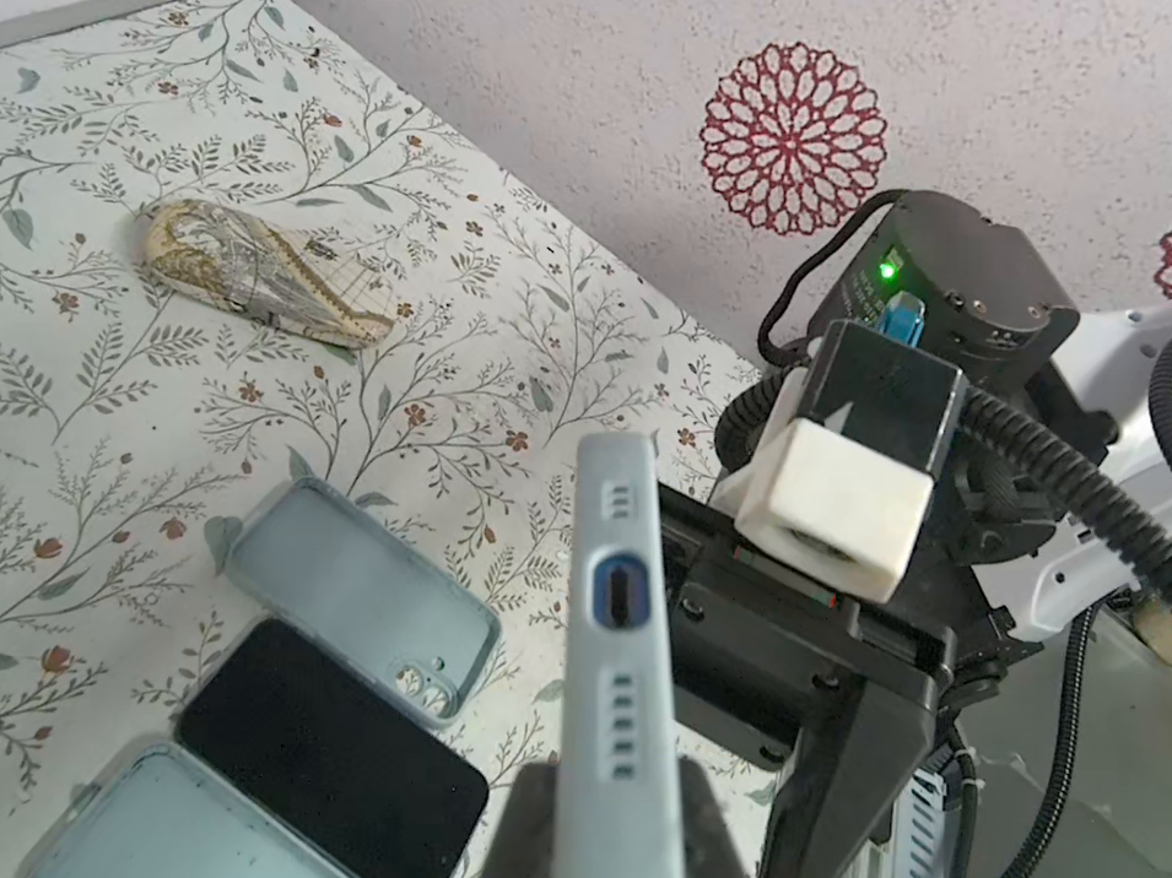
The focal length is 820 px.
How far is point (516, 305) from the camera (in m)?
0.665
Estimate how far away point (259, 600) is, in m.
0.433
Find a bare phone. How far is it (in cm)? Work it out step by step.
Pixel: (617, 871)
Opposite edges: (561, 752), (675, 752)
Size in pixels = 675 - 561 = 114 px
Real size ≈ 1.0 cm
Depth = focal length · real size / size in pixels = 820 · 1.0 / 114 = 7.2 cm
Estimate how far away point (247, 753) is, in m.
0.382
